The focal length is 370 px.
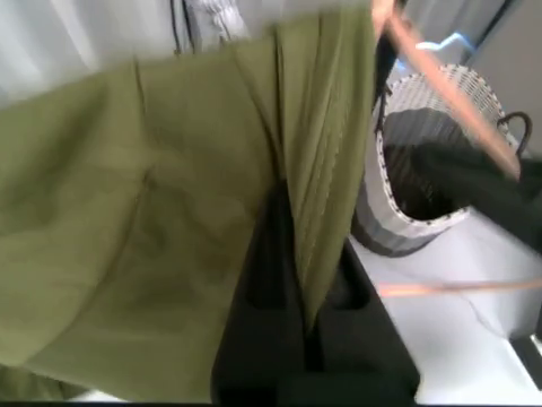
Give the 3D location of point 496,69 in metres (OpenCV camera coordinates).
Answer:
(0.934, -0.556, 1.538)

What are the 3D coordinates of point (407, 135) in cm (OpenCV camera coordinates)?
(45.4, -22.8, 123.7)

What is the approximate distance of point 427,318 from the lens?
3.829 ft

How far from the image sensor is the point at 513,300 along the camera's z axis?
1.207 meters

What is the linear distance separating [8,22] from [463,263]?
5.151 ft

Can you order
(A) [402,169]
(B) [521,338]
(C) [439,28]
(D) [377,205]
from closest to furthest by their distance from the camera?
(D) [377,205] < (B) [521,338] < (A) [402,169] < (C) [439,28]

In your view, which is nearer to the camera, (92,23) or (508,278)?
(92,23)

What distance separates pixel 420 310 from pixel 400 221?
1.575ft

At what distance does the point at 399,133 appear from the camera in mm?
1228

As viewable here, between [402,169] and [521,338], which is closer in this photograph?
[521,338]

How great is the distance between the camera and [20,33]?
3.337ft

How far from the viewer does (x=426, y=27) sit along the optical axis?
5.250 feet

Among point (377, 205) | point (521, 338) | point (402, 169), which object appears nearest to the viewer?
point (377, 205)

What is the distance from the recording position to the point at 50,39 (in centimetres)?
106.1

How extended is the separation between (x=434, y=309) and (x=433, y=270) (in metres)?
0.128

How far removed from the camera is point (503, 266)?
1.259 m

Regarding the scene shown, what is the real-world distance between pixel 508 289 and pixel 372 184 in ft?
2.239

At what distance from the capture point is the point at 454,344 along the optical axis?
3.713 feet

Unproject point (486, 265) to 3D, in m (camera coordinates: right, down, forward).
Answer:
(0.730, 0.209, 1.257)

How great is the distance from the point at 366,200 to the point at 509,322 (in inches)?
25.50

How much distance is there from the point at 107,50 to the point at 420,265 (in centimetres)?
123.7

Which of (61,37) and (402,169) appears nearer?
(61,37)

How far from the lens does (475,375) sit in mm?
1091
